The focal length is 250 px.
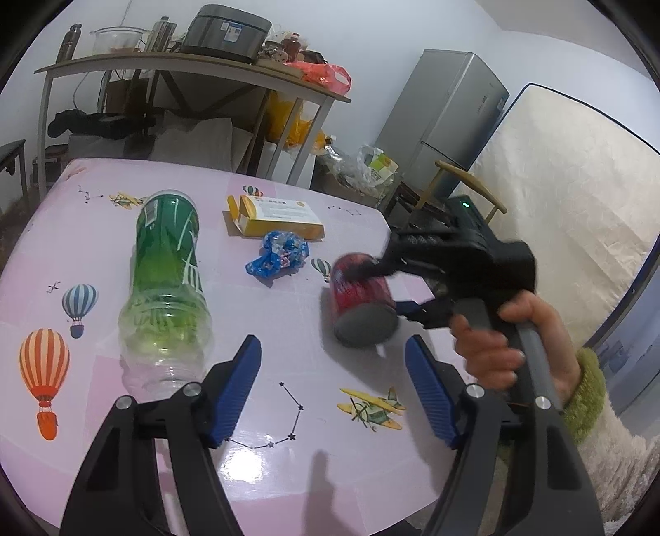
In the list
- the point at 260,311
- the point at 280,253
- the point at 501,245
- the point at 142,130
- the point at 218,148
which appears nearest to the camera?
the point at 501,245

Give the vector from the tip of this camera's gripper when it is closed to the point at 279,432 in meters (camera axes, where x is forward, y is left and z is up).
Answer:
(0.025, 0.036, -0.076)

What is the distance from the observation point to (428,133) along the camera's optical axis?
4.740ft

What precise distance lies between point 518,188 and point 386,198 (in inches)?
36.29

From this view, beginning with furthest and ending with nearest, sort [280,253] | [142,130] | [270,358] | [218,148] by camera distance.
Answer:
[218,148] > [142,130] > [280,253] > [270,358]

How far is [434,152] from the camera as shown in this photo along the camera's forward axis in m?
1.540

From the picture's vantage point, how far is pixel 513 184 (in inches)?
49.44

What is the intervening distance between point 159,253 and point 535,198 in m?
1.756

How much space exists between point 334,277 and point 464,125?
6.169ft

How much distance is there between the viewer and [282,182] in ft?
4.994

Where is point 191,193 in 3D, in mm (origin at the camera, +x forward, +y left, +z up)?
(348, 222, 135)

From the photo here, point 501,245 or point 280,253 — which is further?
point 280,253

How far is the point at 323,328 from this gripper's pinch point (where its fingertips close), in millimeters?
128

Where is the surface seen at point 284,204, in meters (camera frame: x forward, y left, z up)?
(0.367, 0.067, 0.110)

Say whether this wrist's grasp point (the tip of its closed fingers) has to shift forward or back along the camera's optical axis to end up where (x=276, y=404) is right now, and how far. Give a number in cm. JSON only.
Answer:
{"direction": "forward", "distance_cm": 4.2}

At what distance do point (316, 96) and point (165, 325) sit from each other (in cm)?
76.8

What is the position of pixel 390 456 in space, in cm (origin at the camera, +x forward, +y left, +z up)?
(16.8, -5.0, -14.8)

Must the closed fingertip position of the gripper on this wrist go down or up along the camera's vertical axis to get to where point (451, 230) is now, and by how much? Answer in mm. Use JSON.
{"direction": "up", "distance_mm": 71}

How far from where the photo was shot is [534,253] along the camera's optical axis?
1.119 meters

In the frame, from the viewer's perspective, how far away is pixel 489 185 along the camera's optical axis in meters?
1.415

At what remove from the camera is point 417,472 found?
0.527 ft

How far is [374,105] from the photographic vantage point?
1740 mm

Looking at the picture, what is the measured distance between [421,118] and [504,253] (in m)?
1.842

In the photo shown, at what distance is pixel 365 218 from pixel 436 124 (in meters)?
1.424

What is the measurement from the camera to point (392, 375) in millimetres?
242

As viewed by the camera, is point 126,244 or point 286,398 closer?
point 286,398
